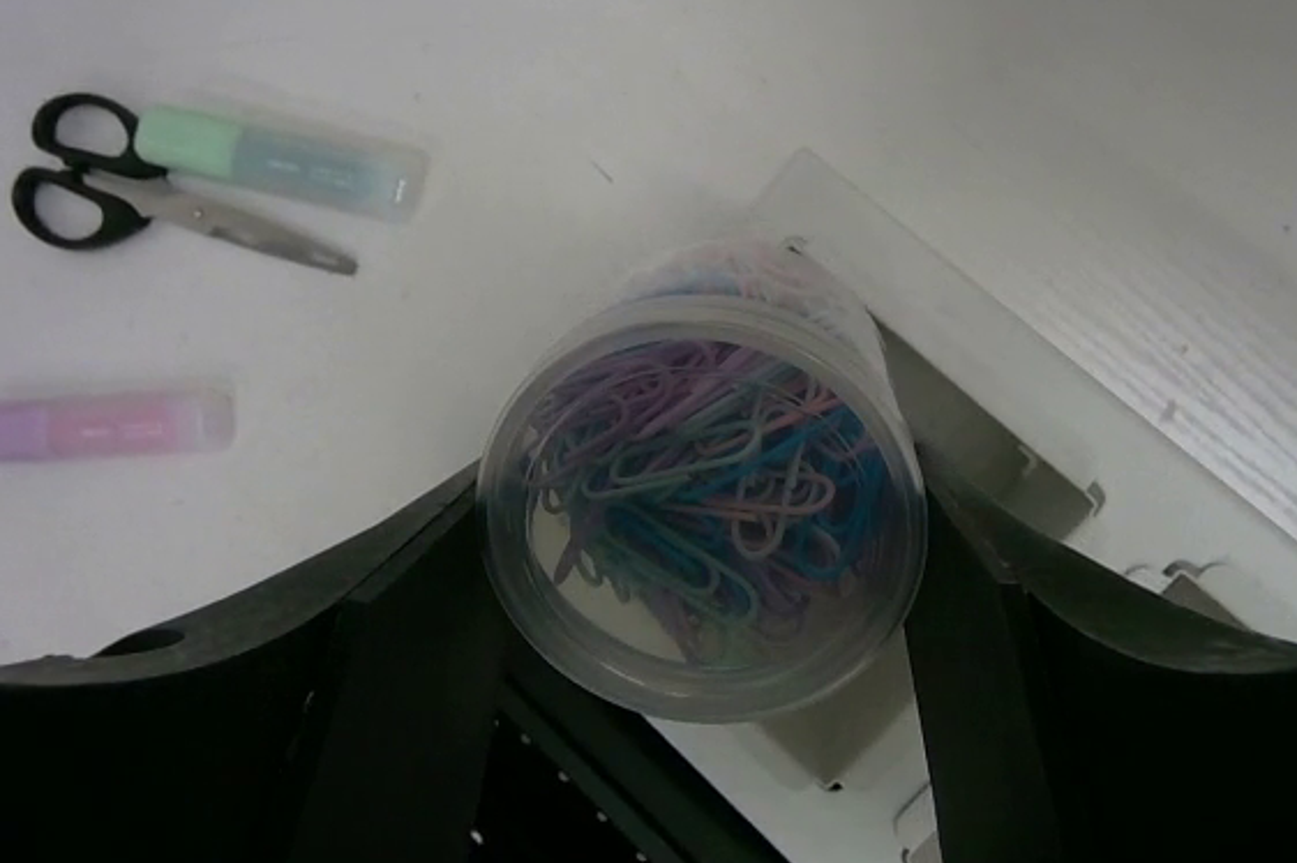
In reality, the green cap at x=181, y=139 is 2.2 cm wide.
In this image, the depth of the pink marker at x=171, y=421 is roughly 34.6 cm.
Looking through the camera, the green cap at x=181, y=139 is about 34.4 cm away.
